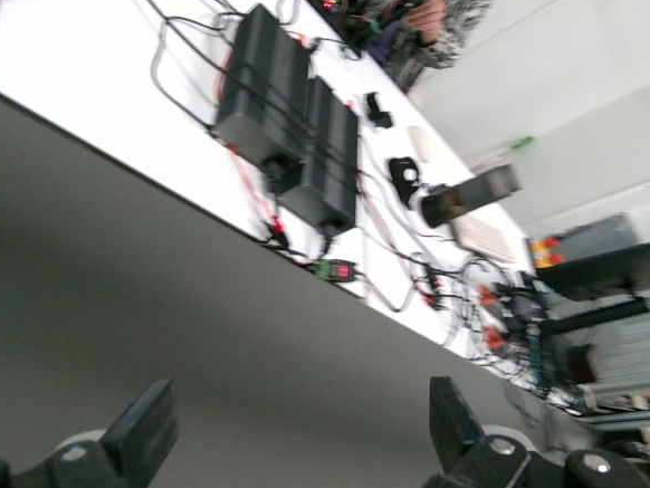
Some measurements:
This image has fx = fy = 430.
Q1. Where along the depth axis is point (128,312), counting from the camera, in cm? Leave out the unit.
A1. 38.5

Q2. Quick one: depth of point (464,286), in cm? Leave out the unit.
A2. 103.2

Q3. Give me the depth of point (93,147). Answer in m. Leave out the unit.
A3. 0.417

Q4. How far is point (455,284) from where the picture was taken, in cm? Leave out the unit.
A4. 99.0

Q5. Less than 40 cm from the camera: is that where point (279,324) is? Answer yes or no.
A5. no

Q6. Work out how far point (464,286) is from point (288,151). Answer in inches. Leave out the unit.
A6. 25.2

